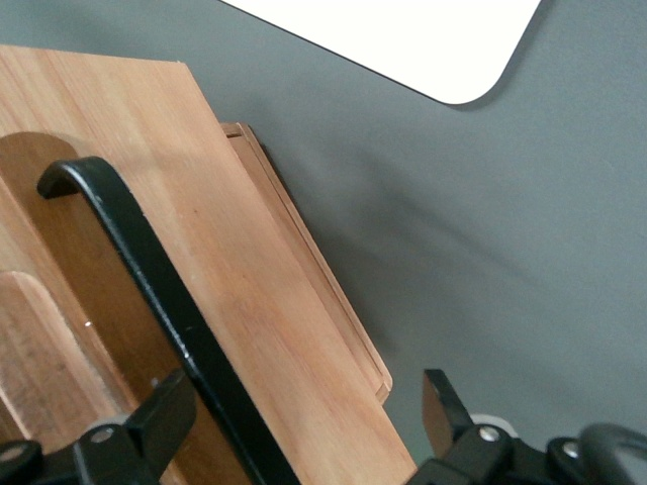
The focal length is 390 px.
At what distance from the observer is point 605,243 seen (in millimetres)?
296

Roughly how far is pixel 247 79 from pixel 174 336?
350 mm

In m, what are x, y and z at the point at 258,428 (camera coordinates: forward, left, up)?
(0.138, 0.025, -0.066)

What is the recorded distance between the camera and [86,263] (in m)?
0.154

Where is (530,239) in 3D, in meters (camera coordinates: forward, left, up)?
(0.322, -0.168, 0.002)

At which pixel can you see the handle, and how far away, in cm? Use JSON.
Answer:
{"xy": [163, 274], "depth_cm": 13.5}

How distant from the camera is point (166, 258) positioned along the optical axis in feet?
0.451

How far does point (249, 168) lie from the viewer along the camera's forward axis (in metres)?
0.396

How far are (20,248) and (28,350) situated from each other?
0.037 metres

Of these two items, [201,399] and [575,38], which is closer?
[201,399]

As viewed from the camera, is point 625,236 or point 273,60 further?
point 273,60

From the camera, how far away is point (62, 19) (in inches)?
21.07

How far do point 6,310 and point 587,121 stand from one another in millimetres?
349

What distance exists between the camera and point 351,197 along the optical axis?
0.394m

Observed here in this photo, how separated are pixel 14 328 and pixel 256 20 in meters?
0.356

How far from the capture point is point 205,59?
431 mm

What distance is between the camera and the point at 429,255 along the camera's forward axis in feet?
1.219

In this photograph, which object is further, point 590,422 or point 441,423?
point 590,422
